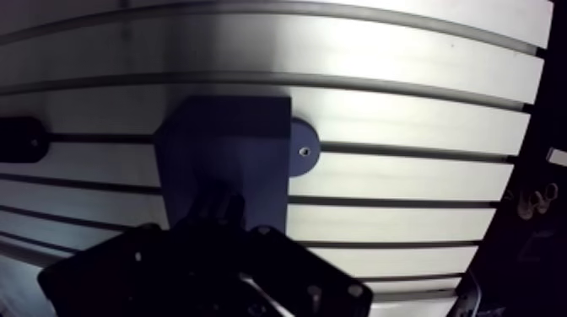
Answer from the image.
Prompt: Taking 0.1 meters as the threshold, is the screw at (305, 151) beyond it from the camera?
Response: yes

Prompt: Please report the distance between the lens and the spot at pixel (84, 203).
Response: Maybe 0.281 meters.

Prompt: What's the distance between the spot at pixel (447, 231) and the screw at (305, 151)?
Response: Around 0.169 meters.

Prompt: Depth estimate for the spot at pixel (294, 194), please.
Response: Close to 0.262 meters.

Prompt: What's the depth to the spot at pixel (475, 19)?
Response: Close to 0.183 meters.

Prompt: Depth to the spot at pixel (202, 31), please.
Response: Looks like 0.200 meters.

